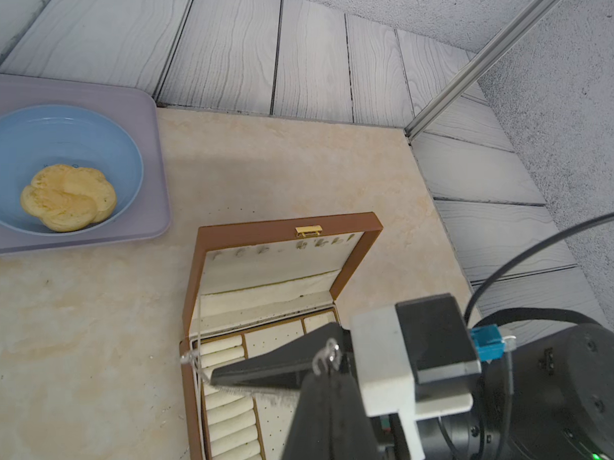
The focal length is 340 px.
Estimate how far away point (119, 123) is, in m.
0.556
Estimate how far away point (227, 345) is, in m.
0.436
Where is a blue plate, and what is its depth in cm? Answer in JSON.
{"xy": [40, 135], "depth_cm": 48.4}
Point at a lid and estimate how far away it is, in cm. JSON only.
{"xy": [272, 270], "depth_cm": 43.6}
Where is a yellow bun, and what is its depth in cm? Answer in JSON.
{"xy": [70, 196], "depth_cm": 44.5}
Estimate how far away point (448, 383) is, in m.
0.125
